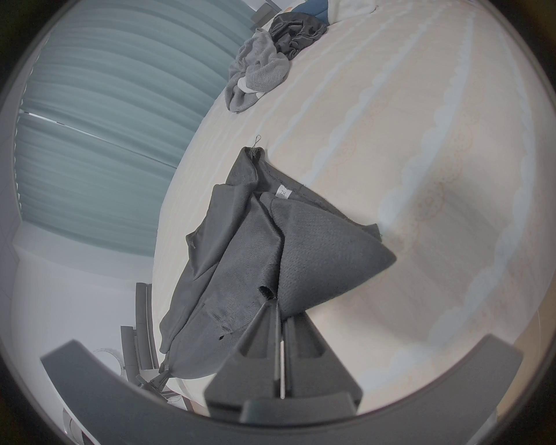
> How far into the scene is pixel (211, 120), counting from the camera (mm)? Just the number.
587
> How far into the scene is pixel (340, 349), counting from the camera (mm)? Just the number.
82
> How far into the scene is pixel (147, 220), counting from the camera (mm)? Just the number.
1565
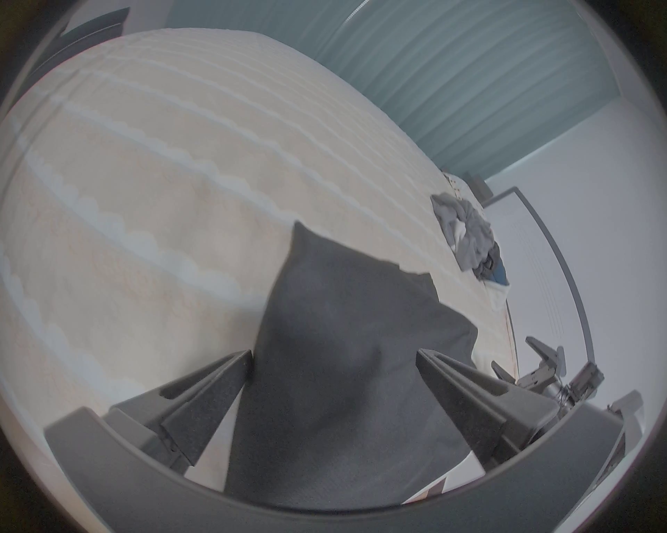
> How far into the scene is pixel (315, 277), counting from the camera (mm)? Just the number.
137
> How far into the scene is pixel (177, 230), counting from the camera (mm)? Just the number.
92
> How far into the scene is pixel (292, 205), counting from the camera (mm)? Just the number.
155
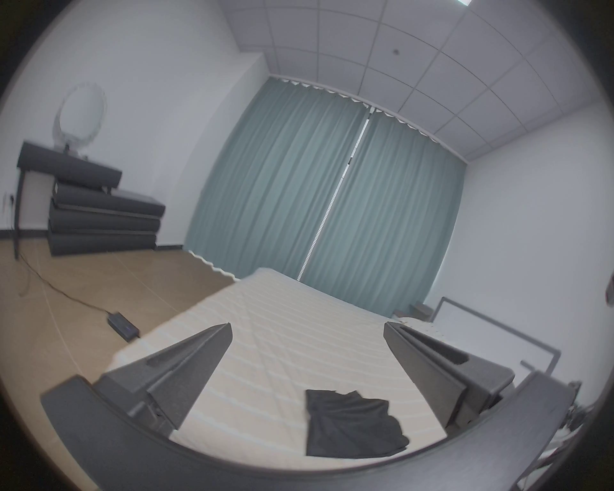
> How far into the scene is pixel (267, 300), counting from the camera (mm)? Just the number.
943
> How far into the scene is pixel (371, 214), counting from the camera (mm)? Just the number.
1881
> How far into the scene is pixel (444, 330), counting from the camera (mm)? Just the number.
1314
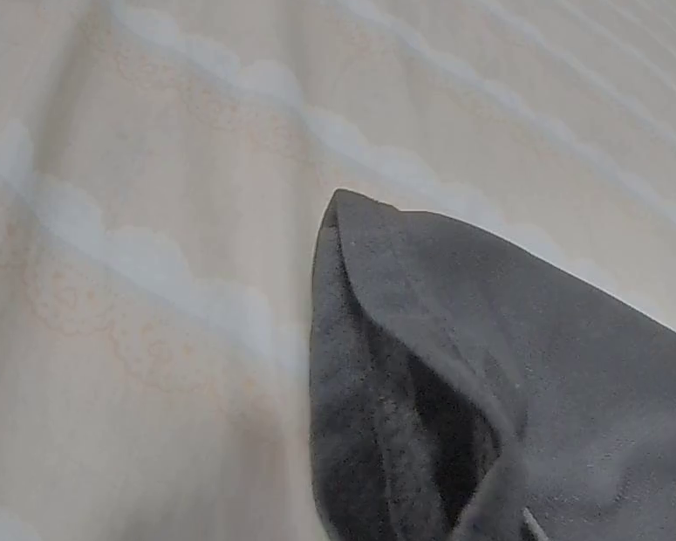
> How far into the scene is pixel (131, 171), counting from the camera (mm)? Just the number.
129
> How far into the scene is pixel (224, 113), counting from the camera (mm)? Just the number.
146
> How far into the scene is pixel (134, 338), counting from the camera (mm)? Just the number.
110
